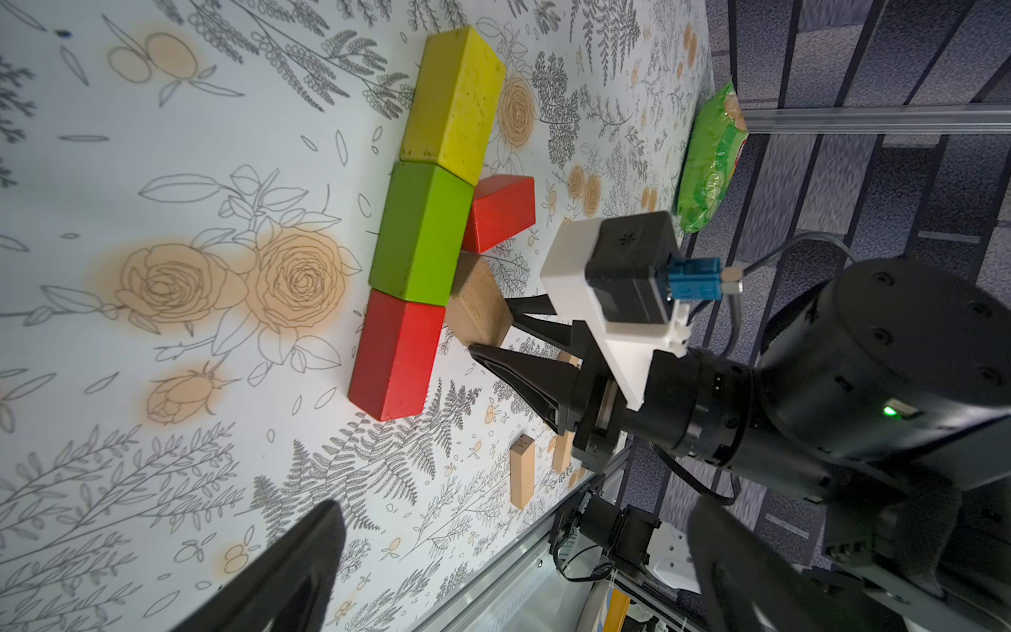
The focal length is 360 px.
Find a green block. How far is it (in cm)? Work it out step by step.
Location: (426, 211)
Opposite edges: (381, 223), (461, 241)
Span in pixels = sqrt((461 - 381)**2 + (241 - 223)**2) = 82 px
Real span ~ 4.0 cm
Distance from the camera = focal length * real span / span in pixels = 360 * 4.0 / 82 = 17.6 cm
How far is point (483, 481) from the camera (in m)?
0.328
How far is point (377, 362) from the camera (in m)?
0.177
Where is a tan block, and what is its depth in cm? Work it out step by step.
Location: (479, 317)
Opposite edges: (472, 343), (490, 270)
Span in pixels = sqrt((490 - 472)**2 + (343 - 270)**2) = 75 px
Real span ~ 4.6 cm
Distance from the camera = focal length * real span / span in pixels = 360 * 4.6 / 75 = 22.1 cm
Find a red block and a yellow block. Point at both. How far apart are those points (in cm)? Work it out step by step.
Red block: at (398, 345), depth ~ 17.1 cm
Yellow block: at (461, 75), depth ~ 16.1 cm
Offset across the image ~ 12.0 cm
Depth offset = 17.1 - 16.1 = 1.0 cm
Total distance = sqrt(offset across the image**2 + depth offset**2) = sqrt(12.0**2 + 1.0**2) = 12.0 cm
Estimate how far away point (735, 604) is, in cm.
8.0
